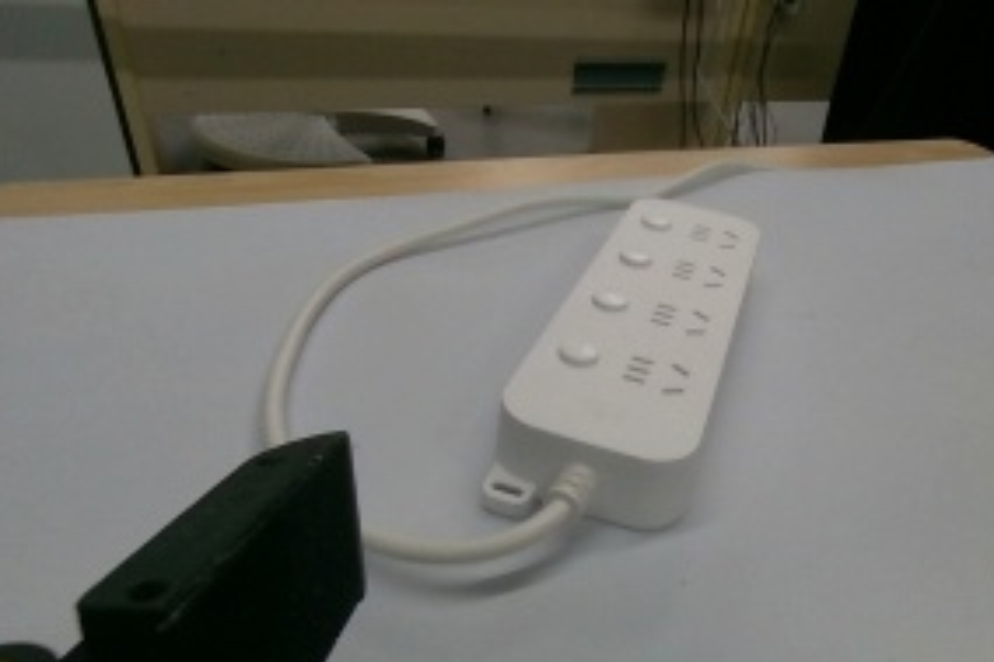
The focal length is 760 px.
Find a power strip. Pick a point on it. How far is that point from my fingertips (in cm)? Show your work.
Where the fingertips would meet: at (667, 471), depth ≈ 11.4 cm
Power strip: at (610, 394), depth ≈ 25.5 cm
Forward = object depth - fingertip depth = 25.5 - 11.4 = 14.1 cm
Right of the fingertips ≈ -0.7 cm
Down from the fingertips ≈ -1.6 cm
Distance = √(forward² + right² + down²) = √(14.1² + (-0.7)² + (-1.6)²) = 14.2 cm
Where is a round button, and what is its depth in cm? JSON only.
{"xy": [579, 352], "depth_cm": 26.8}
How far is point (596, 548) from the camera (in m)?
0.244
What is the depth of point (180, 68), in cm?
123.4
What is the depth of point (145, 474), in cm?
24.4
